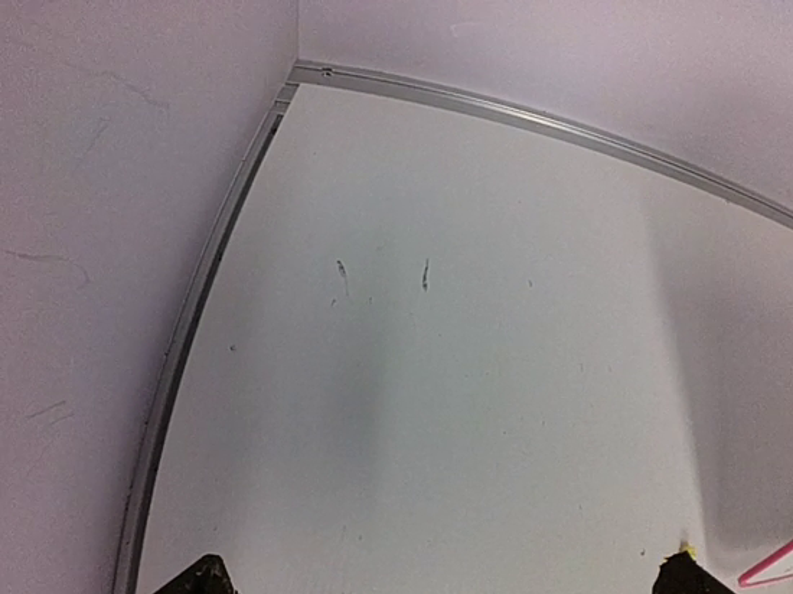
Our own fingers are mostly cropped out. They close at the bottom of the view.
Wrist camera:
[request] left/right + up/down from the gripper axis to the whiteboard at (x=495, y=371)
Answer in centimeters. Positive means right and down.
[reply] [3.2, 8.5]
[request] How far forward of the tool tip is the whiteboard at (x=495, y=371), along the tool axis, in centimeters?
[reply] 24.3
